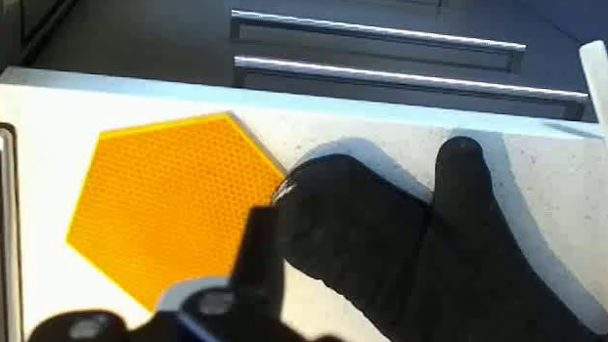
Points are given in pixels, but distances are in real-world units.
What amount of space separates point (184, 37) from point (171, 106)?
224 millimetres

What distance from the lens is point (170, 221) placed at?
481mm

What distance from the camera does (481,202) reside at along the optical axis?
0.461 meters

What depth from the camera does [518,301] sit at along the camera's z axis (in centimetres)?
46.3

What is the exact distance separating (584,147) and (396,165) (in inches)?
5.10

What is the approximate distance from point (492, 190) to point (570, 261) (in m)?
0.107

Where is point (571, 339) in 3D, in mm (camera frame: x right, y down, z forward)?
(176, 111, 465)

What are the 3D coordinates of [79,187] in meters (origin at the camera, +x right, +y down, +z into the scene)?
(-0.144, 0.010, 0.470)

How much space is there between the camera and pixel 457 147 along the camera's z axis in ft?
1.509

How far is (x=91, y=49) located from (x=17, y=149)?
0.539ft

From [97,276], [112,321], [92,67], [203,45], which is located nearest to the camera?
[112,321]

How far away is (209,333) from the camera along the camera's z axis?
0.111 m

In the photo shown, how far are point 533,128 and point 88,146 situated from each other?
0.295 meters

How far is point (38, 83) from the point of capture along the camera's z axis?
17.53 inches

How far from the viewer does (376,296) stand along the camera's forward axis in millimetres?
478

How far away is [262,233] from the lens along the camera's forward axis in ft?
0.479

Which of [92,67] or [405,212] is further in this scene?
[92,67]

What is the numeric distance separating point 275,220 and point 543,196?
1.262ft

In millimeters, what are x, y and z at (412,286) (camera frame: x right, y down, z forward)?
(72, 77, 473)

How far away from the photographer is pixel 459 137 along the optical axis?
1.538ft

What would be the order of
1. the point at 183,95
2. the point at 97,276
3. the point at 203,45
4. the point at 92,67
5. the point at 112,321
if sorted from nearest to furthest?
the point at 112,321 → the point at 183,95 → the point at 97,276 → the point at 92,67 → the point at 203,45

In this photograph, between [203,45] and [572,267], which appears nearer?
[572,267]
